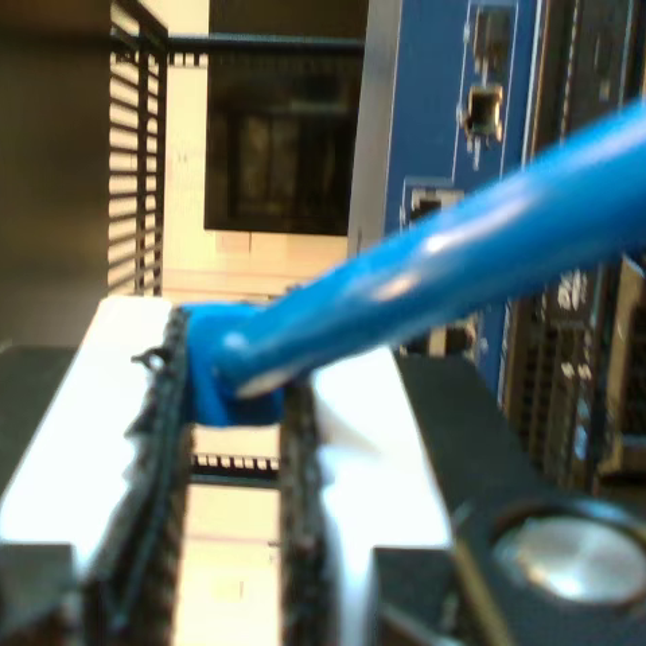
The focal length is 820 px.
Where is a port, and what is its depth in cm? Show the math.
Location: (481, 121)
Opposite edges: (482, 85), (482, 137)
Span in pixels = 137 − 85 = 52 px
True span ≈ 1.7 cm
Depth = focal length × true span / span in pixels = 820 × 1.7 / 52 = 26.8 cm
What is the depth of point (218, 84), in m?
2.508
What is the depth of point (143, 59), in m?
0.573
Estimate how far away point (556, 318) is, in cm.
27.0
